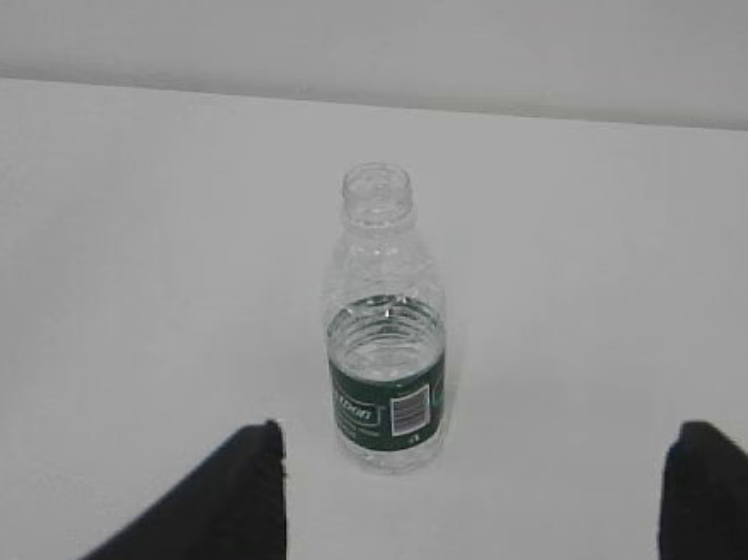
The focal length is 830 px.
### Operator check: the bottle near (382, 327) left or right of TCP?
left

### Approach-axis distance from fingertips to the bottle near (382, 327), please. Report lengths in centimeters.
roughly 23.9cm

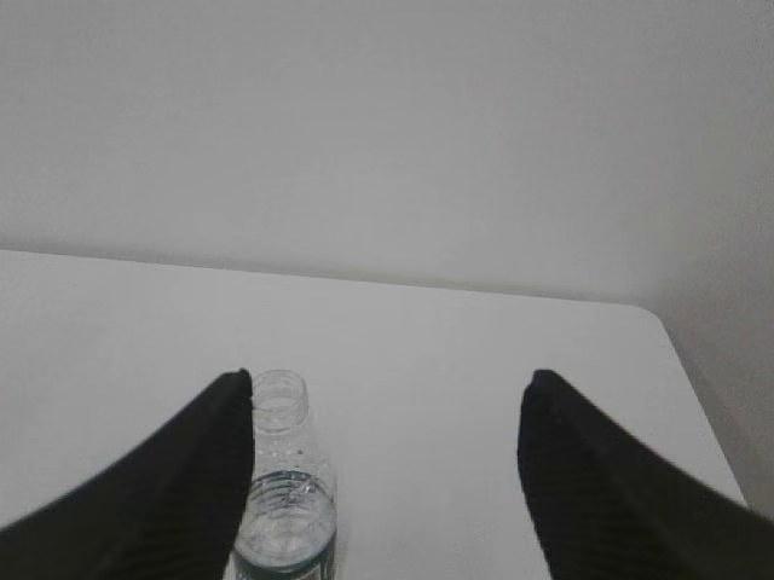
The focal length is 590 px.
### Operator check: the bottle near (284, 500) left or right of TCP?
left

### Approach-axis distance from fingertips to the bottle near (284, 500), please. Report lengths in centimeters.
roughly 12.6cm

